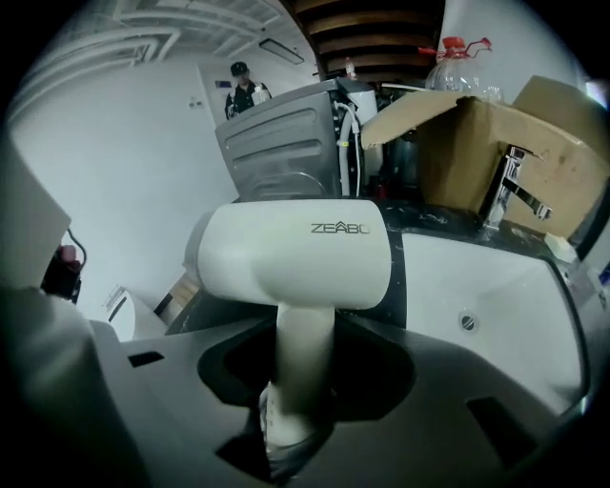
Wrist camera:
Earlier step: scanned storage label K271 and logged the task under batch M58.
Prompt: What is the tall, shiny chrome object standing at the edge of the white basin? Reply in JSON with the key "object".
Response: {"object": "faucet"}

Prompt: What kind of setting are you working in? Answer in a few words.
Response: A cluttered indoor washing area

Prompt: Pick the farther one: the point at (190, 143) or the white hair dryer at (295, 253).
Response: The point at (190, 143)

Prompt: Please compute the straight-line distance between the point at (386, 279) and the white hair dryer at (295, 253).
Response: 5.2cm

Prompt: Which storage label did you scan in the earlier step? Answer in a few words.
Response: Storage label K271

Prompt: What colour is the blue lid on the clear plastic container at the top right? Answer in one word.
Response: Red

Prompt: Give me the depth of the point at (320, 314).
Response: 8.2cm

Prompt: Give me the depth of the spot at (286, 143).
Response: 43.9cm

